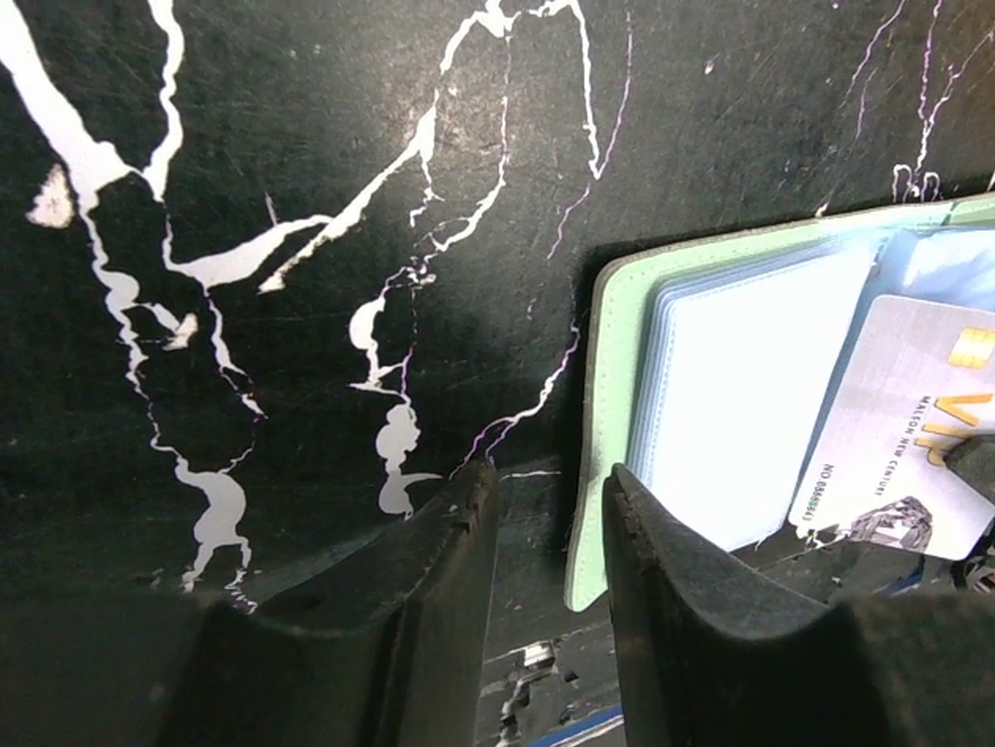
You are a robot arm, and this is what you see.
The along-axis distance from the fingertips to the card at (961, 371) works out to 3.0 cm.
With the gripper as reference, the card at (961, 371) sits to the right.
